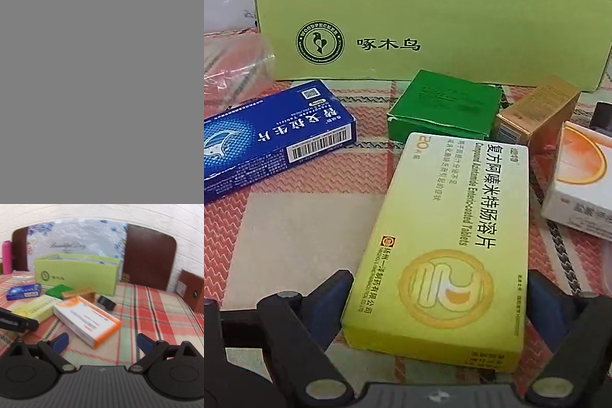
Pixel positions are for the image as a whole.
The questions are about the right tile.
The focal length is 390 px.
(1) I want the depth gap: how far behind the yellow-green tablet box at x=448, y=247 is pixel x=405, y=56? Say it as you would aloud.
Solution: thirteen centimetres
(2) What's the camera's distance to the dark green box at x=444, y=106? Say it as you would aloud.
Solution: twenty-three centimetres
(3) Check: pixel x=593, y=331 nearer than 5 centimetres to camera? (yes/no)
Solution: no
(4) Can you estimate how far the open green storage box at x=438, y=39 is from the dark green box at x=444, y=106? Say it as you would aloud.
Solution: seven centimetres
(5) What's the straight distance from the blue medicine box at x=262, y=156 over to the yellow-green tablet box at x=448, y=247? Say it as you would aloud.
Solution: twelve centimetres
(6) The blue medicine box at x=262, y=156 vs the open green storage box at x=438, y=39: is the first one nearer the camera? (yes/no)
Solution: yes
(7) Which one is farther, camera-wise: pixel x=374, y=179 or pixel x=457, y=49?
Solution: pixel x=457, y=49
